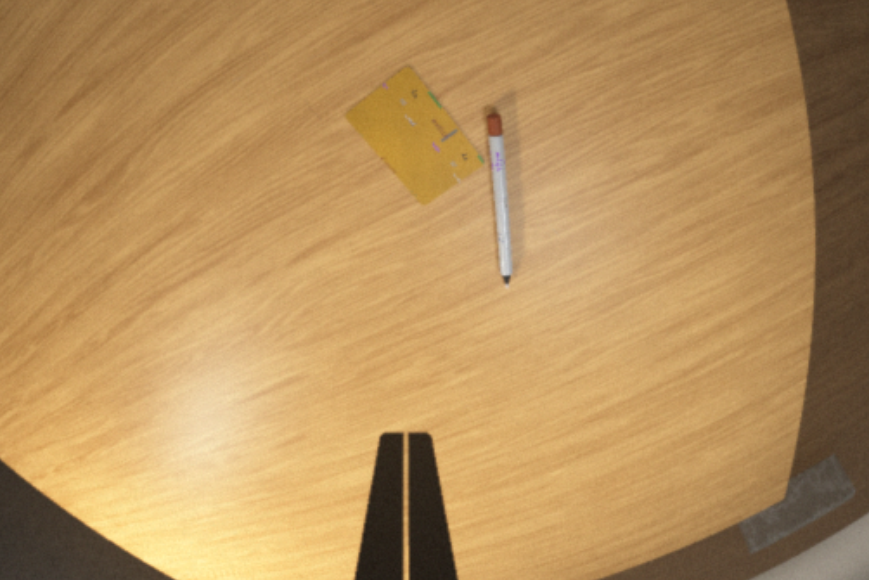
can u tell if the pen is left or right of gripper
Answer: right
The card: still ahead of the fingertips after they advance 20 inches in the direction they face?
Answer: no
fingertips to the pen, forward component along the gripper's axis only, in inches? Roughly is fine. Digits only.
Answer: 9
How far is the fingertip position from the point at 402,92, in inches? Roughly is fine. Digits only.
Answer: 10
how far ahead along the gripper direction is the point at 250,16
Report lengths in inches. Roughly is fine. Digits only.
Answer: 10
